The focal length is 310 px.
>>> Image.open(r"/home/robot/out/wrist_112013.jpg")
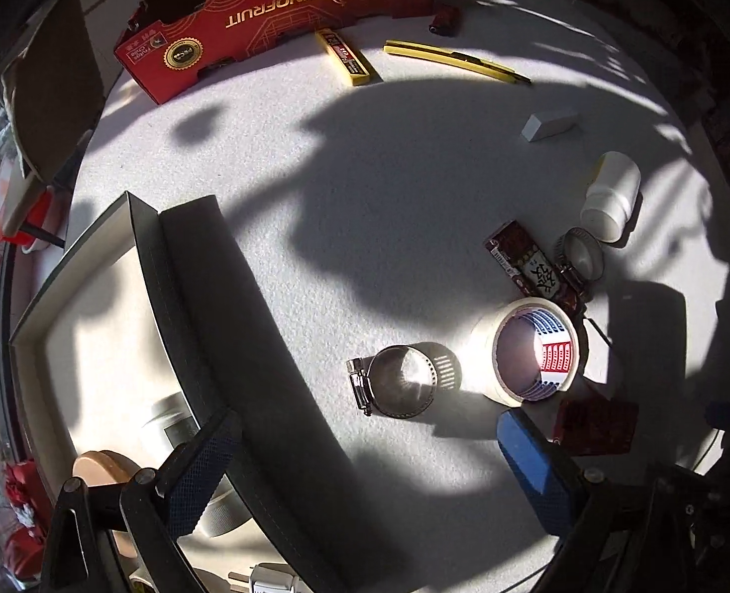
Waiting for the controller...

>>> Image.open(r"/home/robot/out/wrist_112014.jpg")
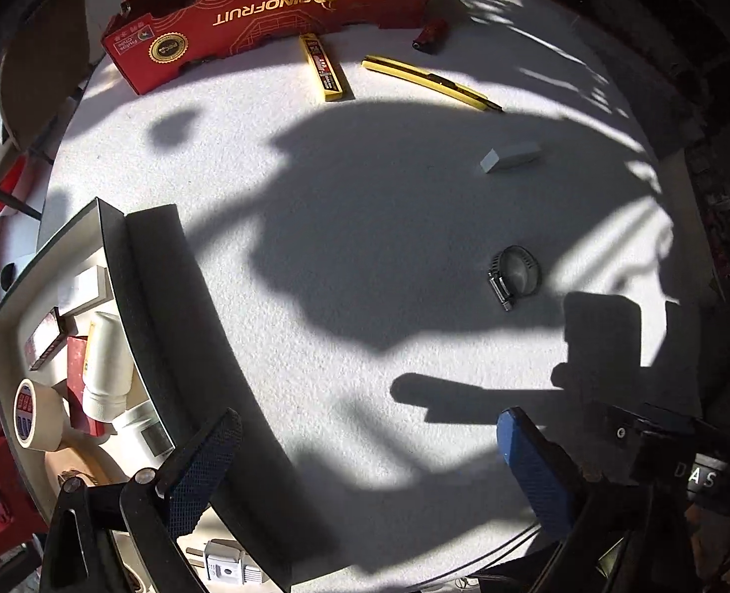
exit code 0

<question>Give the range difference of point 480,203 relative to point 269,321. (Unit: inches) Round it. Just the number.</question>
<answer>1</answer>
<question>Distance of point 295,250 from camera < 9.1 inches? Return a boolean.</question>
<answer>true</answer>
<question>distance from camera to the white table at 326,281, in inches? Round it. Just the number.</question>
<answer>7</answer>
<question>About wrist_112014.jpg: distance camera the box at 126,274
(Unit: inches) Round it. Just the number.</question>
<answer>6</answer>
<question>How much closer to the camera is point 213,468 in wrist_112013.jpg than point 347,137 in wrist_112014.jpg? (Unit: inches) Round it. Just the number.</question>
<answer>5</answer>
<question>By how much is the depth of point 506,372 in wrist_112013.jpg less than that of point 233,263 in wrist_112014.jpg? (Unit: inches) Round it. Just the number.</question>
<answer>1</answer>
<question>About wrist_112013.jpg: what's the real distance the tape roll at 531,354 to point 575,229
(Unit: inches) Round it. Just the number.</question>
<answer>3</answer>
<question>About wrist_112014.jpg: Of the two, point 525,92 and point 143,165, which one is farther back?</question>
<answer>point 525,92</answer>
